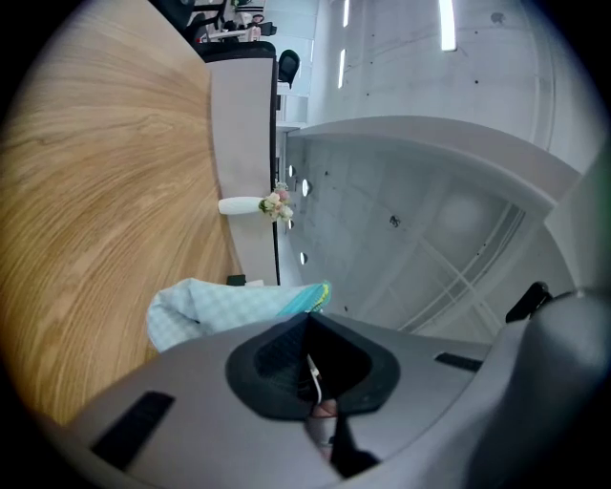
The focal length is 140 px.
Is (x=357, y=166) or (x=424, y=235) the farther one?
(x=357, y=166)

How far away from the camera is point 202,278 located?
1.153ft

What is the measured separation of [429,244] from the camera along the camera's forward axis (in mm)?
2010

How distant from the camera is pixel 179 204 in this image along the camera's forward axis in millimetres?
263

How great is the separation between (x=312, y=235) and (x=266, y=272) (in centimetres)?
541.0

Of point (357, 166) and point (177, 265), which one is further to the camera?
point (357, 166)

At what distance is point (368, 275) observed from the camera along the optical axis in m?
3.58

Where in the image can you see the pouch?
(215,310)

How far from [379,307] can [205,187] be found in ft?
13.17

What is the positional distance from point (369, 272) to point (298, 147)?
17.334 feet

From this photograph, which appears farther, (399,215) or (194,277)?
(399,215)

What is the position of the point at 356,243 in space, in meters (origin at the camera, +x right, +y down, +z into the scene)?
(1.408, 0.025, 3.940)

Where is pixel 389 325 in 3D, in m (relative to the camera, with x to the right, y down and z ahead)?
(1.992, 1.994, 2.887)

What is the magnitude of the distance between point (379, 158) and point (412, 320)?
11.533 feet

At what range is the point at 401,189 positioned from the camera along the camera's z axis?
240.4 cm

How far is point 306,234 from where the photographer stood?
6730 millimetres

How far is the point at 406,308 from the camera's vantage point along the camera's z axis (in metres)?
2.50

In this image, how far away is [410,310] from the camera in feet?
7.78
